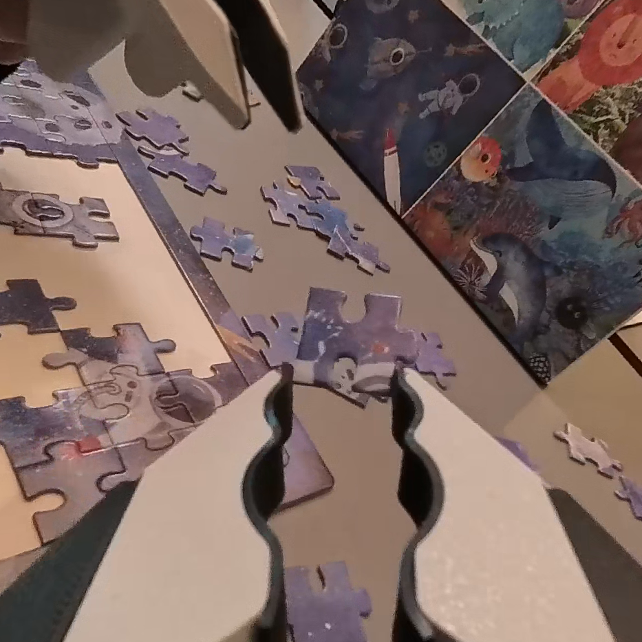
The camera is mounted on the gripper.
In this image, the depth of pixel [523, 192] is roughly 359 mm.
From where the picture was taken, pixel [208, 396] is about 225 mm away.
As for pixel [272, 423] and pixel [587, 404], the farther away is pixel [587, 404].
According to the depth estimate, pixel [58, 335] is 218 mm from the camera.
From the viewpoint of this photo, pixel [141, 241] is 276 mm away.
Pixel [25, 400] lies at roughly 192 mm from the camera.
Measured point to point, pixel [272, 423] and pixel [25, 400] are 123 mm apart.
